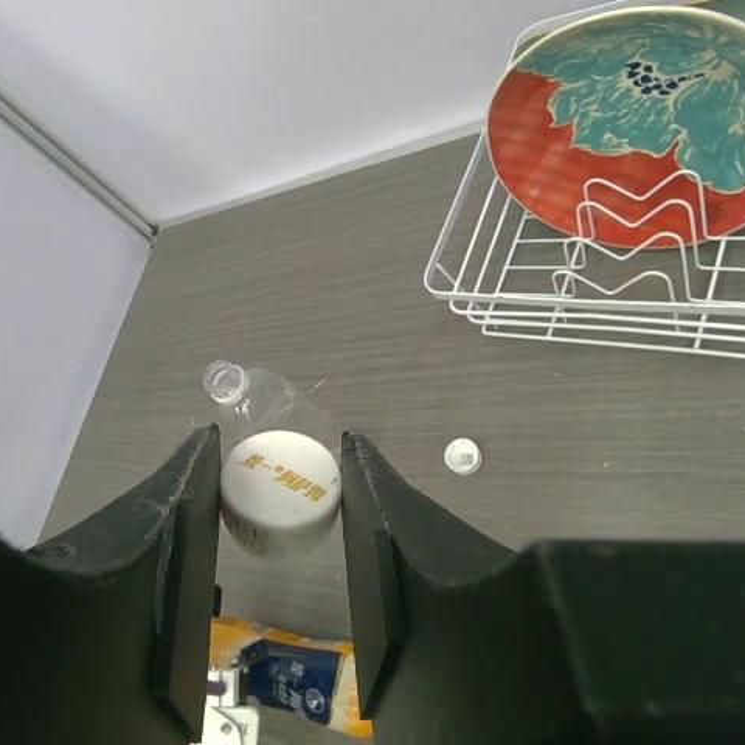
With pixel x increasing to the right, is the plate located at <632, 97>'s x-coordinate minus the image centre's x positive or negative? positive
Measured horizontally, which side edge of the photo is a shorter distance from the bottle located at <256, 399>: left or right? left
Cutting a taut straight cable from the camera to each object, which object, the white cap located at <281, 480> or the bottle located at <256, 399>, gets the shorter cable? the white cap
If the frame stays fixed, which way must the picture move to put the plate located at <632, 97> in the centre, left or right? left
